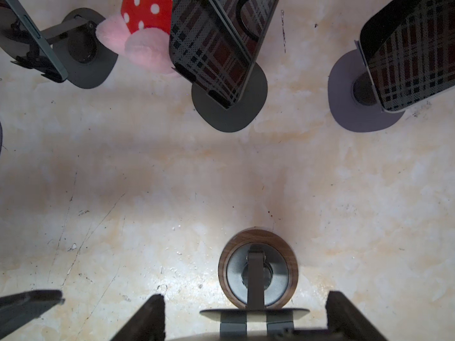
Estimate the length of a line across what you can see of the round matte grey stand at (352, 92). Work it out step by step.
True size ~ 8.1 cm
Edges: (333, 66), (379, 130)
Size in the image = sqrt((379 - 333)**2 + (130 - 66)**2) = 79 px
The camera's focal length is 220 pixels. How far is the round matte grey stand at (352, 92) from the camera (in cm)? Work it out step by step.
Distance from the camera = focal length * true size / size in the image = 220 * 8.1 / 79 = 22.6 cm
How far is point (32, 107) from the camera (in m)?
0.27
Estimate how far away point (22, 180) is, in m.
0.28
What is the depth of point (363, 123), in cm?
23.3
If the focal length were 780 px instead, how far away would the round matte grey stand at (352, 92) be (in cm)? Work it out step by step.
Distance from the camera = focal length * true size / size in the image = 780 * 8.1 / 79 = 80.0 cm
